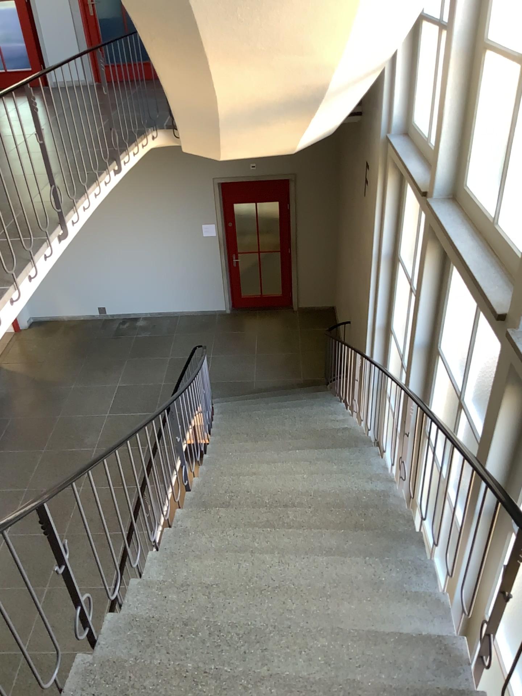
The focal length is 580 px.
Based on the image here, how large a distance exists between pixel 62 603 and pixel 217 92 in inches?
122

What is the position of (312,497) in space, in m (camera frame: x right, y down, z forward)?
(0.38, 1.14, 4.18)

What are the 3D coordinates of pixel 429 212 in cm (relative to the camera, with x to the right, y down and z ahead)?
(119, -90, 403)

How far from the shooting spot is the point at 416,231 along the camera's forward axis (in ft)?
15.1

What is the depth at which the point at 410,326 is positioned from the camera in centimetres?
489

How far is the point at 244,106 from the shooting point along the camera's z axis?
4.04 m

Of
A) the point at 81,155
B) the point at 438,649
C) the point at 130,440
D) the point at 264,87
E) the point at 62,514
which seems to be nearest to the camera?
the point at 62,514

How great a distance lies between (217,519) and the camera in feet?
12.7

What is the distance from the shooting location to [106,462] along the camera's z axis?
274 centimetres

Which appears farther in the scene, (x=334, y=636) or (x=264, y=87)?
(x=264, y=87)

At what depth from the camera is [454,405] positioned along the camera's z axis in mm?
4105

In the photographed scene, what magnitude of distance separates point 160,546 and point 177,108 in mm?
3104

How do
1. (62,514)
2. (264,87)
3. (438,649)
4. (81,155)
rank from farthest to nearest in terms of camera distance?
(81,155) → (264,87) → (438,649) → (62,514)

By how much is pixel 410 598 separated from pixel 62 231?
3.15 m

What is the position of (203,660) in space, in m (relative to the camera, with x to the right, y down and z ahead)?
(-0.23, 1.29, 2.32)

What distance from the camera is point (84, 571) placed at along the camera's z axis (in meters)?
2.47

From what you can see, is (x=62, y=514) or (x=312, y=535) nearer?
(x=62, y=514)

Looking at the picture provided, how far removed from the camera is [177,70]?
3504mm

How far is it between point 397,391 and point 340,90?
228cm

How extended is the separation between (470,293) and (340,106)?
201cm

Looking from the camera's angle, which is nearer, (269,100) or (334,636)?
(334,636)

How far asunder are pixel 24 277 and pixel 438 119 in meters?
2.81

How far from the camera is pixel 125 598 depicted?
113 inches
